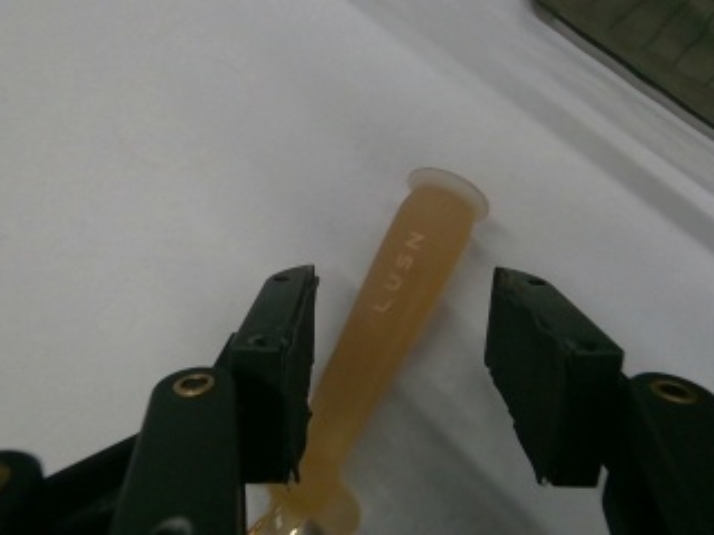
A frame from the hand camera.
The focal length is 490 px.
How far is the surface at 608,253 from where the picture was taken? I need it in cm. approximately 12.2 cm
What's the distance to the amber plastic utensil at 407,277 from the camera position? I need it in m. approximately 0.096 m
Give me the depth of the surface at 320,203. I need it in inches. approximately 5.0 in
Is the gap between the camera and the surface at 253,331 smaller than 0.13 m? yep
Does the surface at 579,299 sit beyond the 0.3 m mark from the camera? nope
